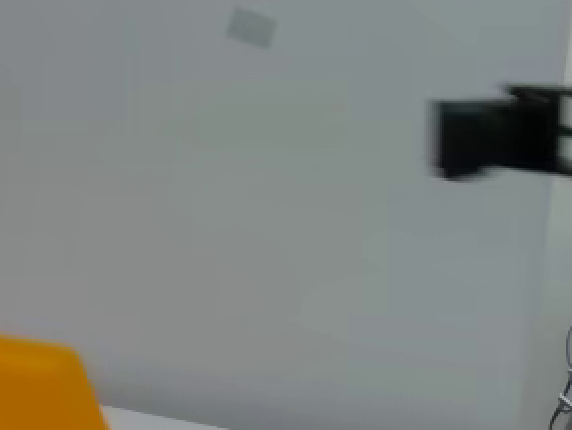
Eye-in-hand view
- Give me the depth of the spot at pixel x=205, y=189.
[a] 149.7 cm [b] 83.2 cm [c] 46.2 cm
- b
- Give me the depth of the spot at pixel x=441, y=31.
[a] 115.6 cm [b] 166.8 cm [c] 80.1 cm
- c
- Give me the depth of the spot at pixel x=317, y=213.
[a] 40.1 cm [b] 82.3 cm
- b
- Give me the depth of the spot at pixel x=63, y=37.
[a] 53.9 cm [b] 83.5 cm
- b
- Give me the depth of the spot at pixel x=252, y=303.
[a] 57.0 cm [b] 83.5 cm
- b
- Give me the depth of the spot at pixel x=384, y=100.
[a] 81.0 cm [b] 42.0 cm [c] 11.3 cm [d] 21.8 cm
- a
